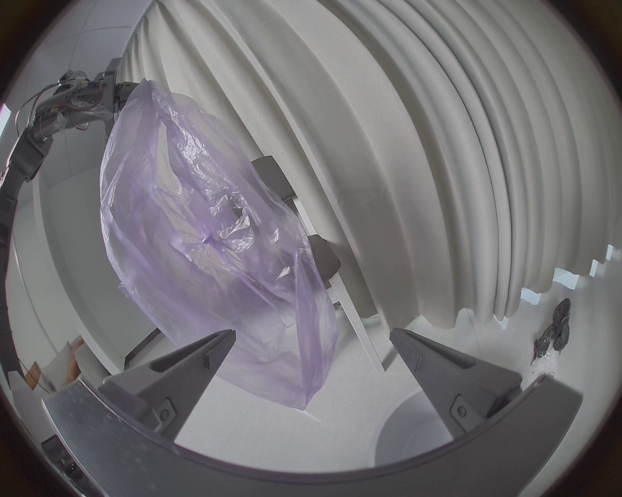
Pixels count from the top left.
Of the spot at [449, 324] and the spot at [303, 128], the one sitting further away is the spot at [449, 324].
Seen from the camera, the spot at [386, 143] lies at a depth of 33.3 cm.
The vector from the spot at [272, 107] to the spot at [449, 324] has a length of 91.1 cm.
Straight-line distance, the spot at [456, 314] to the spot at [386, 143]: 53.6 cm.
The 3D distance between the spot at [303, 128] and the spot at [344, 207] comes to 21.4 cm.
Along the camera's viewing axis, the spot at [456, 314] is 40.1 cm out.
